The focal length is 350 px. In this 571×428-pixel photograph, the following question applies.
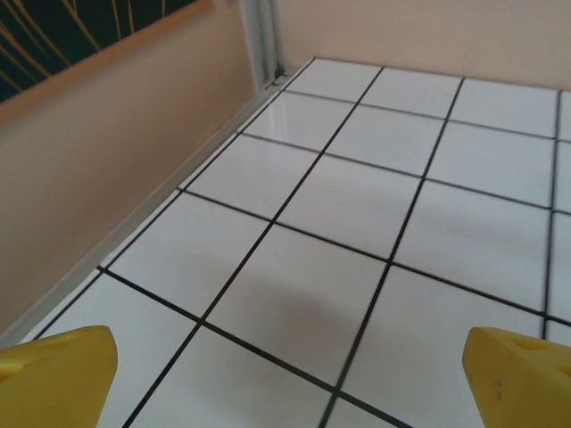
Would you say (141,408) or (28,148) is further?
(28,148)

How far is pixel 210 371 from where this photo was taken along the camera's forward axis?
0.219 m

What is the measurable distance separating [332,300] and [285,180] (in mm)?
133

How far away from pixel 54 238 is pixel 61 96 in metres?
0.121

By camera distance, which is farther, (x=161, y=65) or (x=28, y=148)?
(x=161, y=65)

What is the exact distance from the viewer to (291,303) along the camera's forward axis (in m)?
0.245

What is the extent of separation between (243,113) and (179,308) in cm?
29.6

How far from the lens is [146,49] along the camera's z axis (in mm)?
352

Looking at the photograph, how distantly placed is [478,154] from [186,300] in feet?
0.954

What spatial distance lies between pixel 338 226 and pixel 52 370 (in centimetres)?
23.8

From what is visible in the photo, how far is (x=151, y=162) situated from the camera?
381 millimetres

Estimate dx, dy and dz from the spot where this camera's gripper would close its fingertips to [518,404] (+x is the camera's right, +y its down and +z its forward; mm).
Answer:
(48, 5, -20)

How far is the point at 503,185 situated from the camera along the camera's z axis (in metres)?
0.301

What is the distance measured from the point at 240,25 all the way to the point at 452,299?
0.418 metres

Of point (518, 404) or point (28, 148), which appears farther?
point (28, 148)

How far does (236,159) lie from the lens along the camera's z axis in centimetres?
36.5

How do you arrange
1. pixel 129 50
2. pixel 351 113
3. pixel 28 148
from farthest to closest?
pixel 351 113 → pixel 129 50 → pixel 28 148

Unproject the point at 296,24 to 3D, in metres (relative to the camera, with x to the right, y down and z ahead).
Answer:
(0.018, -0.265, 0.484)

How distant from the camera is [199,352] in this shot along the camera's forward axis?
22.8cm

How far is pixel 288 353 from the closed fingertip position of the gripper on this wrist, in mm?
138

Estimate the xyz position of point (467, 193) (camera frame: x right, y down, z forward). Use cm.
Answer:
(15.6, -1.9, 29.8)

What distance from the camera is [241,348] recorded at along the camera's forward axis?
0.227m

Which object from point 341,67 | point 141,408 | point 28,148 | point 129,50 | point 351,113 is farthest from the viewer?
point 341,67

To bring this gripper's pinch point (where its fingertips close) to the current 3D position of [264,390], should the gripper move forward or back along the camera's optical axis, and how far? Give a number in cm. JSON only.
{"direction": "forward", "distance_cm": 11.4}

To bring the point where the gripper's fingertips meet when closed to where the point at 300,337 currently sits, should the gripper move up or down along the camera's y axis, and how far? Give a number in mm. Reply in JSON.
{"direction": "down", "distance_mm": 44}

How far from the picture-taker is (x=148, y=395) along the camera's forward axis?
21.3 centimetres

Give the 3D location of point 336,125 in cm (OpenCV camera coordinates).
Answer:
(5.8, -10.0, 38.7)
